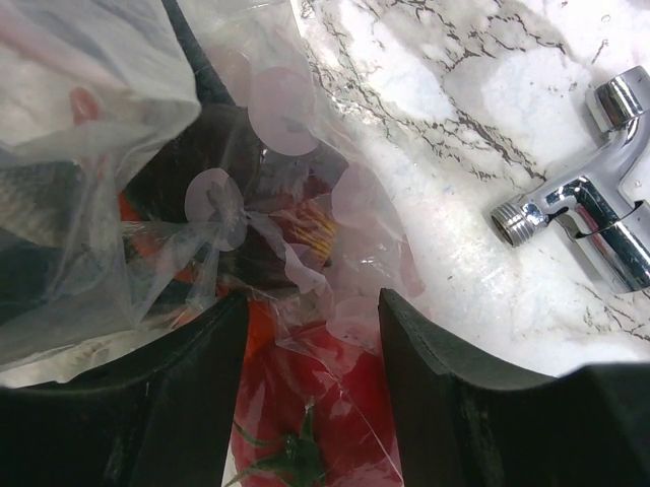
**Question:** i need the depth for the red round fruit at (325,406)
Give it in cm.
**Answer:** 13.2 cm.

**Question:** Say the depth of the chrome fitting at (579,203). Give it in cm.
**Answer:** 16.5 cm.

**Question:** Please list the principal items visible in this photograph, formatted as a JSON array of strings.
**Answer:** ["clear plastic bag", "red tomato with a green stem", "chrome tap fitting", "marble-patterned surface", "black gripper fingers"]

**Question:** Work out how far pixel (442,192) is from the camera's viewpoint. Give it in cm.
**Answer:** 19.0 cm.

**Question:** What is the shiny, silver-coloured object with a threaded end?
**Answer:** It is a chrome tap, or a similar plumbing fitting.

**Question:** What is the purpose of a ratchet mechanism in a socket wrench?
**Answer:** It allows the handle to turn the fastener in one direction while swinging back freely in the other, so that the tool need not be repositioned after each stroke.

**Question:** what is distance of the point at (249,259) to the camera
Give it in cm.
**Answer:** 14.5 cm.

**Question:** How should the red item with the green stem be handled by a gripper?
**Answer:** It should be grasped gently and with limited force, as it appears to be a soft fruit that could be bruised or crushed.

